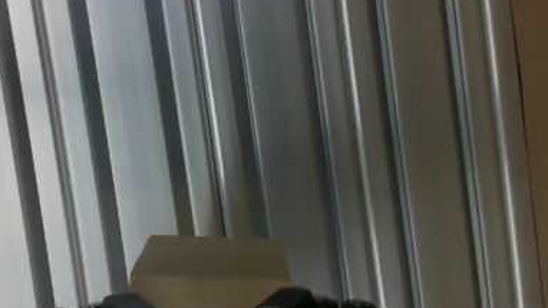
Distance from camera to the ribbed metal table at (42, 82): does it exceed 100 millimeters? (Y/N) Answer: Y
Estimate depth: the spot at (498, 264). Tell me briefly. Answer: Approximately 382 millimeters.
